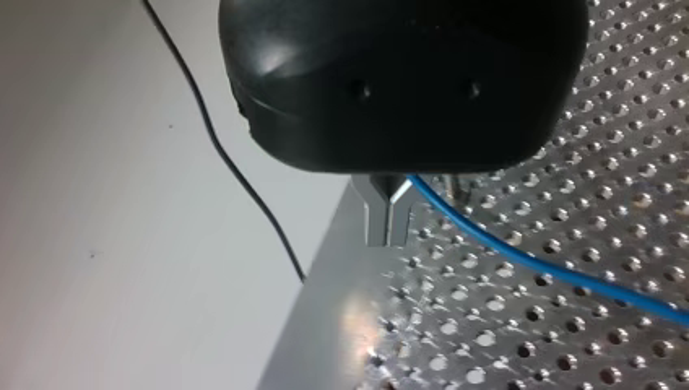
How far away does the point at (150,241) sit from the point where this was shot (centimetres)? Roughly 121.2cm.
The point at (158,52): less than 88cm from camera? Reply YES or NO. NO.
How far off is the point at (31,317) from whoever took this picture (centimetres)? Roughly 121.0cm.
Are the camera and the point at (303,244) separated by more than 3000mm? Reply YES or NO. NO.
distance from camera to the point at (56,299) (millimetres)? Roughly 1213mm.
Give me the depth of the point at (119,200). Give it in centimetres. Roughly 130.6cm.
